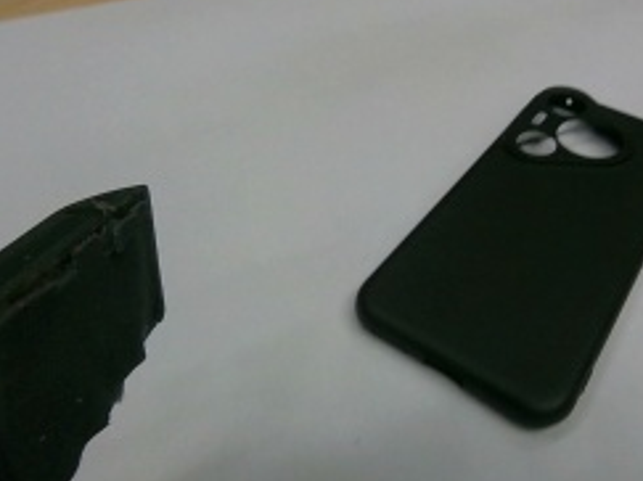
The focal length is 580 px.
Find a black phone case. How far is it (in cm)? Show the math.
Position in the image: (530, 257)
Edges: (453, 188), (624, 292)
Apparent size = √((624 − 453)² + (292 − 188)²) = 200 px
Actual size ≈ 7.4 cm
Distance = focal length × actual size / apparent size = 580 × 7.4 / 200 = 21.5 cm
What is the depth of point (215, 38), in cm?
34.1
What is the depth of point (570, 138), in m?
0.263
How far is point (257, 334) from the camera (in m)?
0.194
